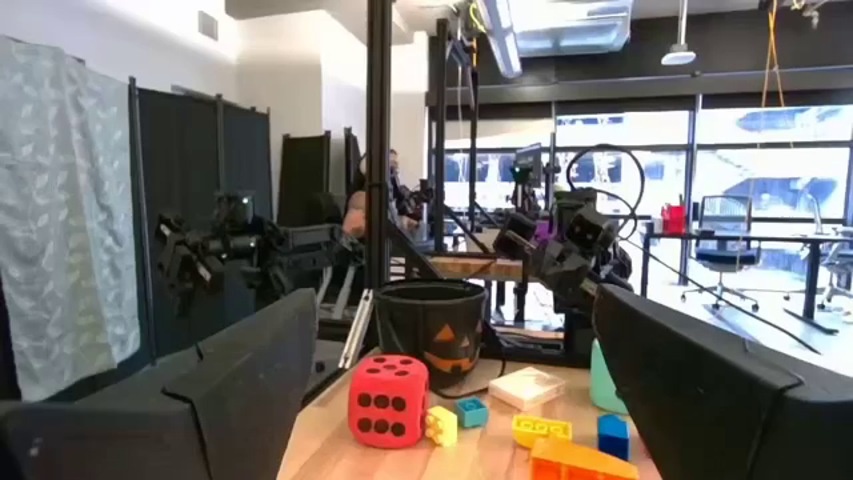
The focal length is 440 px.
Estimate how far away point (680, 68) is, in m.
3.88
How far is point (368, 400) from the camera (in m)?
0.47
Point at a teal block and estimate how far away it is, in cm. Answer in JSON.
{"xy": [472, 412], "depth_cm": 52.2}
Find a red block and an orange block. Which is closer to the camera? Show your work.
Red block: pixel (389, 387), depth ~ 47.3 cm
Orange block: pixel (564, 460), depth ~ 40.9 cm
Comparison: 40.9 < 47.3
Closer: orange block
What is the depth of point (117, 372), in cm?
241.7
